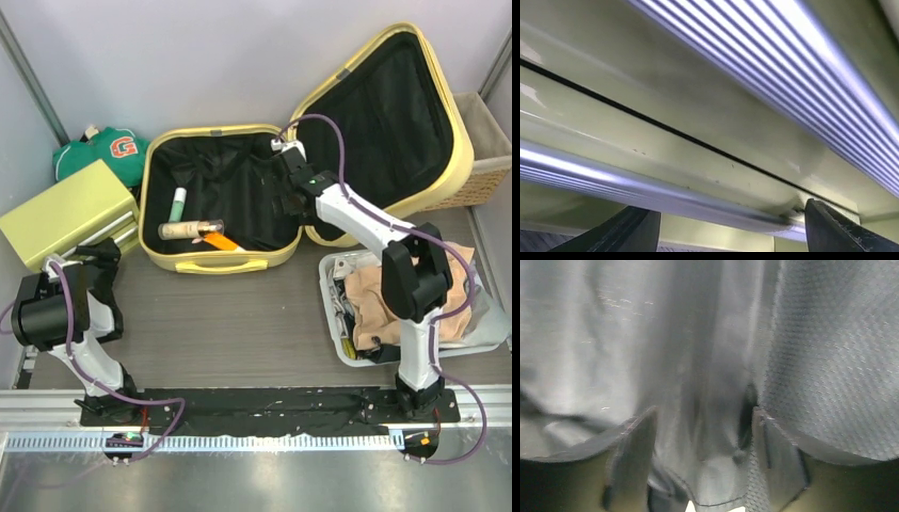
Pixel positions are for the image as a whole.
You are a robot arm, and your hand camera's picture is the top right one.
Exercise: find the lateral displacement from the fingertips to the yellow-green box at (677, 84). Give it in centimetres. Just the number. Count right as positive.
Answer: -1.1
